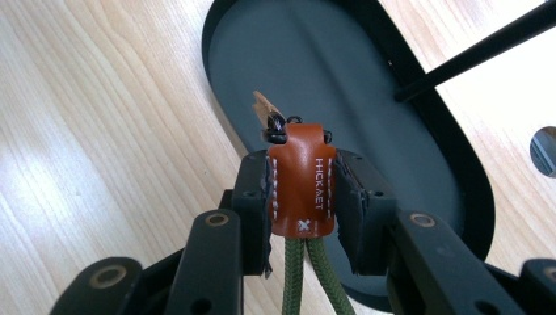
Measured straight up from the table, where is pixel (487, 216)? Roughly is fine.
2 centimeters
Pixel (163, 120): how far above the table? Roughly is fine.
0 centimeters
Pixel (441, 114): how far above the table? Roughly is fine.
2 centimeters
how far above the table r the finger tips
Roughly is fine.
13 centimeters
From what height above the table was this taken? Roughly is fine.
24 centimeters
